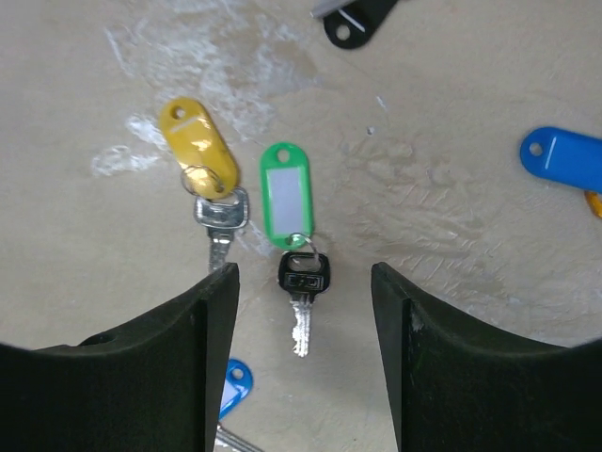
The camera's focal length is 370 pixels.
the yellow-tagged key located at (201, 153) long side: 5 centimeters
width of the yellow-tagged key located at (201, 153) in scene: 2 centimeters
